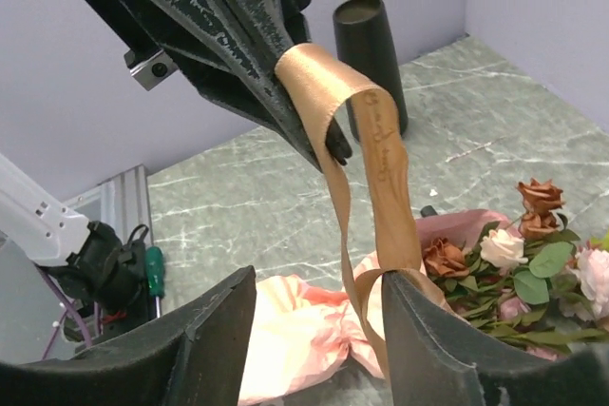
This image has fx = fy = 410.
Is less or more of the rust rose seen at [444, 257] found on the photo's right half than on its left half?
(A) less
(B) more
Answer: B
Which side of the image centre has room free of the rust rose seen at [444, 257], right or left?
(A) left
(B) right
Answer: A
